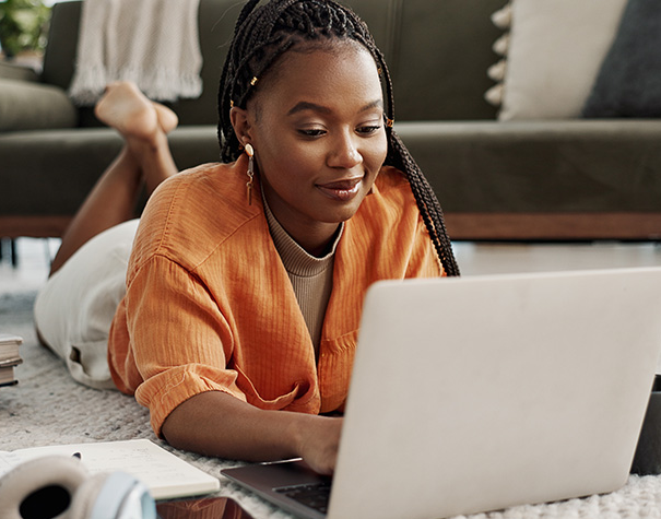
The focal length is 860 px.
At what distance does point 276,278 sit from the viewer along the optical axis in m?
1.00

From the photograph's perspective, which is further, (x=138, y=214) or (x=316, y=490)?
(x=138, y=214)

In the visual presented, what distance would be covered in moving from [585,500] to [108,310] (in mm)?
828

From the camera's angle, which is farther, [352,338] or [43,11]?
[43,11]

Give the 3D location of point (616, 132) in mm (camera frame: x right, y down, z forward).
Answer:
(593, -263, 1813)

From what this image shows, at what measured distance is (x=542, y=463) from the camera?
2.42ft

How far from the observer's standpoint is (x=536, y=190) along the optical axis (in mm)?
1826

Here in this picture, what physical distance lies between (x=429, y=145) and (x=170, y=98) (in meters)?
1.01

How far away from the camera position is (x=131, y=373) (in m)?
1.13

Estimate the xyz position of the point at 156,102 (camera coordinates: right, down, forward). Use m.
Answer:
(-0.52, -0.48, 2.57)

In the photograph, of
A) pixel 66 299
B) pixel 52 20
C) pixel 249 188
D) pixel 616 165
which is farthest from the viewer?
pixel 52 20

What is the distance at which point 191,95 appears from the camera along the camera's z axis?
254 cm

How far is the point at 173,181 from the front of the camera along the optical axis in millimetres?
1033

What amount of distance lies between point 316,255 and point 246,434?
309 mm

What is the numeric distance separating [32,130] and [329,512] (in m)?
1.95

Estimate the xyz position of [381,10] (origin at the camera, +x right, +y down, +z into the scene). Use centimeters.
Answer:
(15, -74, 255)

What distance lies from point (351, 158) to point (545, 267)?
2.15 metres

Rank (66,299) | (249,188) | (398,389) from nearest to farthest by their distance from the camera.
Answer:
(398,389) → (249,188) → (66,299)

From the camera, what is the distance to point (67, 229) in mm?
1861

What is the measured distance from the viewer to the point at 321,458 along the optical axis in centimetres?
74

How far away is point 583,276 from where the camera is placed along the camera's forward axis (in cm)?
66

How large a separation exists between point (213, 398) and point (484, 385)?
1.03ft

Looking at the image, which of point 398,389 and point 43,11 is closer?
point 398,389
